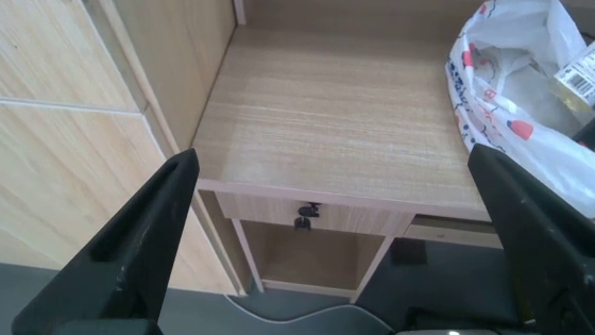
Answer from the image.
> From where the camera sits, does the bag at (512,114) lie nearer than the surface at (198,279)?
yes
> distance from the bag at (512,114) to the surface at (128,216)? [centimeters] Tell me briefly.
44.6 cm
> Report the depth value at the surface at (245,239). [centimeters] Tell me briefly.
Depth: 67.9 cm.
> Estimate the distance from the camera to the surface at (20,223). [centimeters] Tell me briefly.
The depth is 65.8 cm.
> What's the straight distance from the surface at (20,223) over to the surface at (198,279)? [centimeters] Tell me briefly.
approx 40.5 cm
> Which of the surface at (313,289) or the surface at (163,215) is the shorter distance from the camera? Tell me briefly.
Looks like the surface at (163,215).
